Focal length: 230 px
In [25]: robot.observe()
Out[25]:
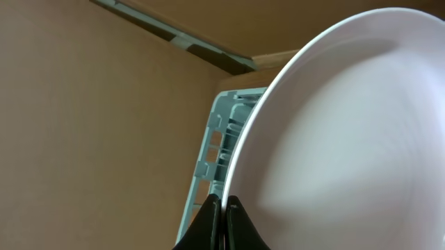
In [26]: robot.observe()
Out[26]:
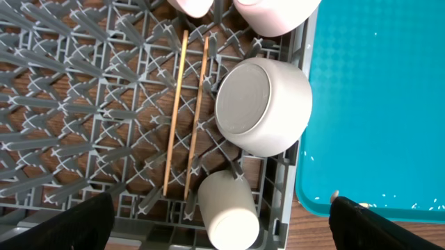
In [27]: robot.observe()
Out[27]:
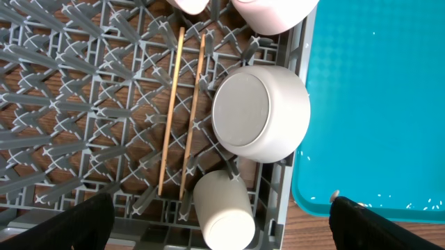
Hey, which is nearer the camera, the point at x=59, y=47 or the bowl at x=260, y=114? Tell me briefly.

Should be the bowl at x=260, y=114.

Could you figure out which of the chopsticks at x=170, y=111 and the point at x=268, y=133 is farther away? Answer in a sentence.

That would be the chopsticks at x=170, y=111.

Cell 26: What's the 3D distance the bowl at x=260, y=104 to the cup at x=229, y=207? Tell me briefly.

Straight line: 11.4 cm.

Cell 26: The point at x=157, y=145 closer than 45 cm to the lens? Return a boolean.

true

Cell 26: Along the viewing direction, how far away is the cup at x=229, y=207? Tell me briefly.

Roughly 24.0 cm.

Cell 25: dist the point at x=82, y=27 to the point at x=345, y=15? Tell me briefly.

About 50.9 cm apart.

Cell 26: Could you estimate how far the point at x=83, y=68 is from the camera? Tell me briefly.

27.8 cm from the camera.

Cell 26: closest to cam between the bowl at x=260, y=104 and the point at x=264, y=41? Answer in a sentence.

Pretty sure it's the bowl at x=260, y=104.

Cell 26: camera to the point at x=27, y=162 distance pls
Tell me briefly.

Somewhere near 30.5 cm.

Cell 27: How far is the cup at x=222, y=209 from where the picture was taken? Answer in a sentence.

I'd say 23.7 cm.

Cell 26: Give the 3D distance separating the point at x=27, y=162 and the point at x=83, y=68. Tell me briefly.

approx 15.6 cm

